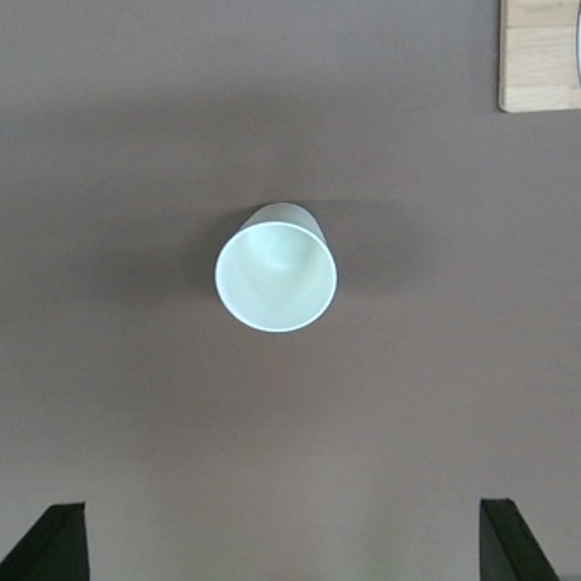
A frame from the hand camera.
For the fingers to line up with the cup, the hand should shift 2.4 centimeters left.
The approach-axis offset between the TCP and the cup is 33.4 centimeters.
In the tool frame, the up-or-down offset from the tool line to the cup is 2.3 centimeters up.
